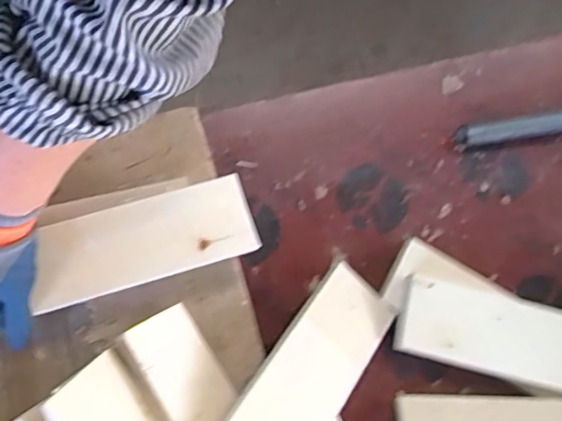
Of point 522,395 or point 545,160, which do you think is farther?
point 545,160

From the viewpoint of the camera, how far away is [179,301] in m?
0.497

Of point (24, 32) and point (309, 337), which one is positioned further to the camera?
point (309, 337)

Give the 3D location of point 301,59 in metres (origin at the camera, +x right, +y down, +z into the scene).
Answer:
(0.047, -0.402, 1.518)

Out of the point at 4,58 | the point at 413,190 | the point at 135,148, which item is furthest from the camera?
the point at 413,190

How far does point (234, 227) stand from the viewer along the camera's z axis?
1.553ft

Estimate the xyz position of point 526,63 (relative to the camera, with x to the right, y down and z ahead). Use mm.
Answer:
(248, -152, 634)

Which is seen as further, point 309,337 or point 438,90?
point 438,90

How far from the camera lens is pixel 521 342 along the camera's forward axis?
0.544m

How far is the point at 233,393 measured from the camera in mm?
473

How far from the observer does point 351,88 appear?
604 millimetres

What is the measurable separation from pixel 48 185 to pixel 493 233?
0.431m

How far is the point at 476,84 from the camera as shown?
24.71 inches

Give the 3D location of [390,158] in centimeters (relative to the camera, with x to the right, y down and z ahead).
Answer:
(10.6, -5.2, 58.7)

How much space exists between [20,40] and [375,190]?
1.230ft

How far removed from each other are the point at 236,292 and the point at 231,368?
0.068 meters

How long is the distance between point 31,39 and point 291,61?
4.204 ft

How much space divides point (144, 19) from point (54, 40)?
53 mm

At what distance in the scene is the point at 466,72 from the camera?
62.9cm

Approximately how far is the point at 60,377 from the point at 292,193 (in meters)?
0.278

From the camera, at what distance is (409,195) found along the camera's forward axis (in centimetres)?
57.6

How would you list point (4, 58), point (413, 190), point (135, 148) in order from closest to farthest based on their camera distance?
point (4, 58)
point (135, 148)
point (413, 190)

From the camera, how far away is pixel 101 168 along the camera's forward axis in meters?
0.505
